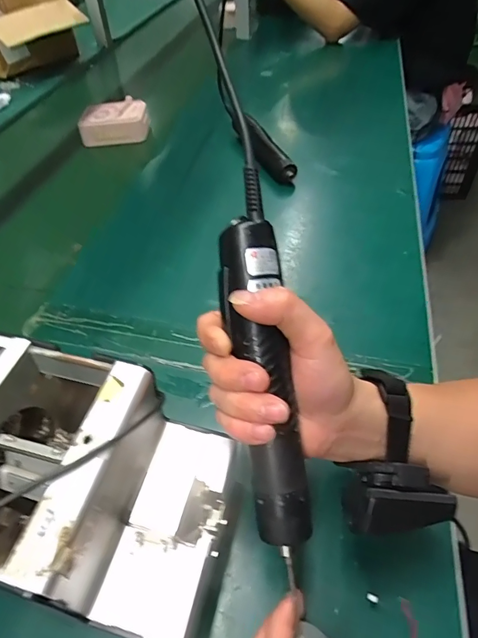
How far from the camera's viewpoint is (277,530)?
0.25 meters

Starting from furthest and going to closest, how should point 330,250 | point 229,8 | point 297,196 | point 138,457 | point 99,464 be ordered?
1. point 229,8
2. point 297,196
3. point 330,250
4. point 138,457
5. point 99,464

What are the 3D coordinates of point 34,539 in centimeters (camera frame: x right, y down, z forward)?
(-9.4, 10.2, 18.7)

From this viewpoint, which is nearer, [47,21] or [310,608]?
[310,608]

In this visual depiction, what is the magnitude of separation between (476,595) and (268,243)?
15.54 inches

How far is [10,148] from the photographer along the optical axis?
3.208 feet

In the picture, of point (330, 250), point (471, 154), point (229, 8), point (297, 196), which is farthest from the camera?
point (471, 154)

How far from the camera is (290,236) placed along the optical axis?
570 millimetres

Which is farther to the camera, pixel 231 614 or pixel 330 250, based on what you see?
pixel 330 250

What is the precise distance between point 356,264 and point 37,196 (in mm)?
890

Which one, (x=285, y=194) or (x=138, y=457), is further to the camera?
(x=285, y=194)

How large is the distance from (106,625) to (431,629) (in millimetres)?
214

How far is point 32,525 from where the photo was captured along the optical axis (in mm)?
191

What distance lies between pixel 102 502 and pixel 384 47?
1.30 metres

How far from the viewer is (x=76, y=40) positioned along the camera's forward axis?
1.16 metres

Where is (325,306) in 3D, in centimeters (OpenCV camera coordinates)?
(10.0, -1.4, 48.7)

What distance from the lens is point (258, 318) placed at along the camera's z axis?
0.24 meters

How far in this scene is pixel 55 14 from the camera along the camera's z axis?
1134 millimetres

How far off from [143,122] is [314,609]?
2.618 ft

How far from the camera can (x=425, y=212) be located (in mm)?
1362

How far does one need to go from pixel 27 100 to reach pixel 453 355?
1.42 m

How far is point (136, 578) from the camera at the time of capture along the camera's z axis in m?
0.24

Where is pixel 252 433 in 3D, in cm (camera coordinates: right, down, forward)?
(0.8, 6.7, 24.4)
